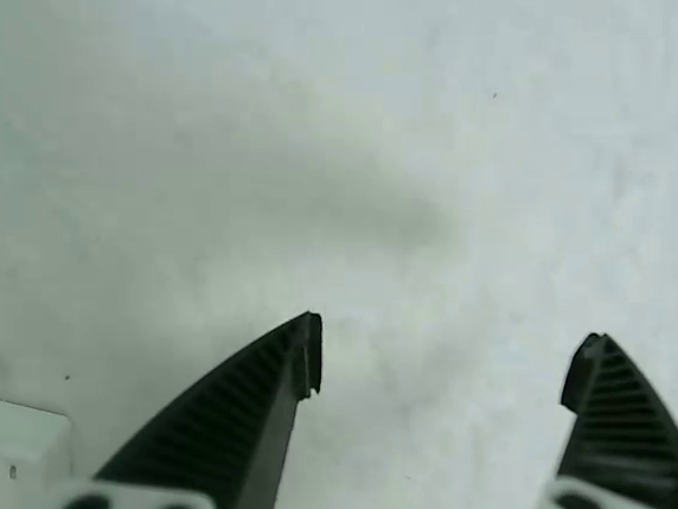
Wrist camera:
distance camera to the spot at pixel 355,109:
0.163 metres
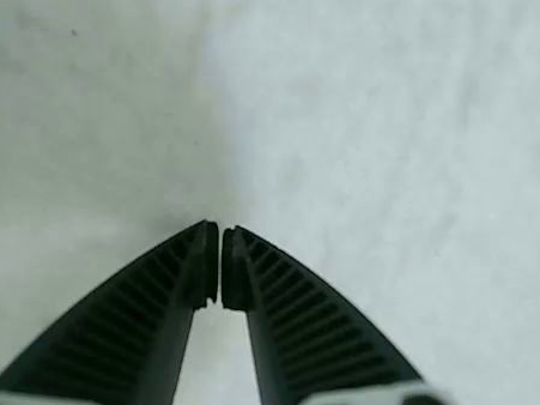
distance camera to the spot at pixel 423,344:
0.152 metres
